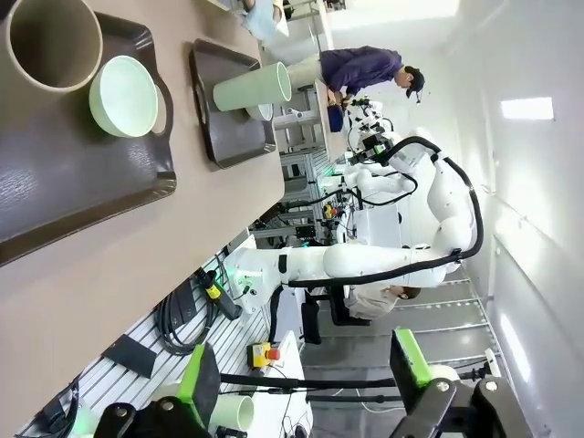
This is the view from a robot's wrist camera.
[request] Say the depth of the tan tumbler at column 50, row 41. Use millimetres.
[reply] 193 mm
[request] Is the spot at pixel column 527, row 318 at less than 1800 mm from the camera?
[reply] No
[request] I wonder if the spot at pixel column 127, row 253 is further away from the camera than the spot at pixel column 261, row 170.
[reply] No
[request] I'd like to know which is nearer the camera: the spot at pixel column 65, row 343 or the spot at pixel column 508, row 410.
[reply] The spot at pixel column 508, row 410
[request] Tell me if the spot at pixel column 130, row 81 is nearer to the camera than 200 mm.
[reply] No
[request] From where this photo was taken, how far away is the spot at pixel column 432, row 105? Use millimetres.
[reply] 4750 mm
